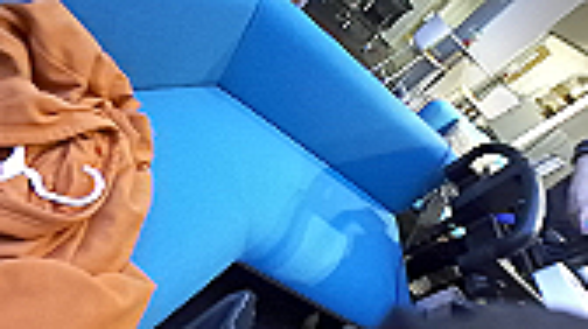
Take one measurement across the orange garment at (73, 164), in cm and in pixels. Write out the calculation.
Physical span ≈ 18.3 cm
Edge pixels: (29, 164), (148, 164)
Span in pixels = 148 - 29 = 119 px
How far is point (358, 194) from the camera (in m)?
1.147
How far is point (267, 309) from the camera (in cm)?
116.5
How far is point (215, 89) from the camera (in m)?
0.937
